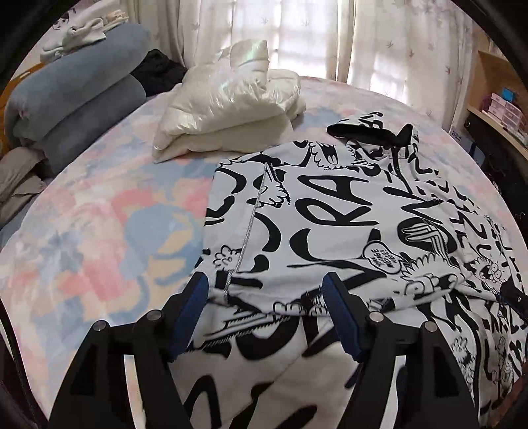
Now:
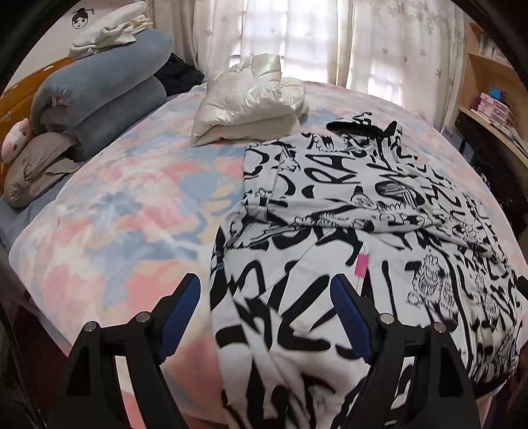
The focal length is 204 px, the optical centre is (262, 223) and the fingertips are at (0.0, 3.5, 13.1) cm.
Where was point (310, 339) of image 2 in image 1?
out of view
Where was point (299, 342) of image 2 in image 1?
out of view
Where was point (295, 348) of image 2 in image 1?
out of view
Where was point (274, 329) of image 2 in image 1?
out of view
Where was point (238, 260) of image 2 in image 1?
[185, 371]
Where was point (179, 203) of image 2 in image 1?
[121, 260]
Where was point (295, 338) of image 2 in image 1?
out of view
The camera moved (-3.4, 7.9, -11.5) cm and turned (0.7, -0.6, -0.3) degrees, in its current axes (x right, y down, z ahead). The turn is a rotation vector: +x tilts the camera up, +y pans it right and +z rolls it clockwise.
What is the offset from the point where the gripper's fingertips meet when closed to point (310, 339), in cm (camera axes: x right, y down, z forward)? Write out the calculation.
In image 1: out of view, so can't triangulate
Depth by eye: about 16.1 cm
Right of the camera: about 4.3 cm
Down from the camera: about 10.6 cm
From the fingertips = (right, down, depth) - fingertips = (4.3, 10.6, 16.1) - (0.0, 3.5, 13.1) = (4.3, 7.1, 3.0) cm
Between the fingers? no
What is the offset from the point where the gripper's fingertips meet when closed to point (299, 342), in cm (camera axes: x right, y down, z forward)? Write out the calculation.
In image 1: out of view, so can't triangulate
Depth by eye: about 15.7 cm
Right of the camera: about 3.3 cm
Down from the camera: about 10.6 cm
From the fingertips = (right, down, depth) - fingertips = (3.3, 10.6, 15.7) - (0.0, 3.5, 13.1) = (3.3, 7.1, 2.6) cm
Between the fingers? no
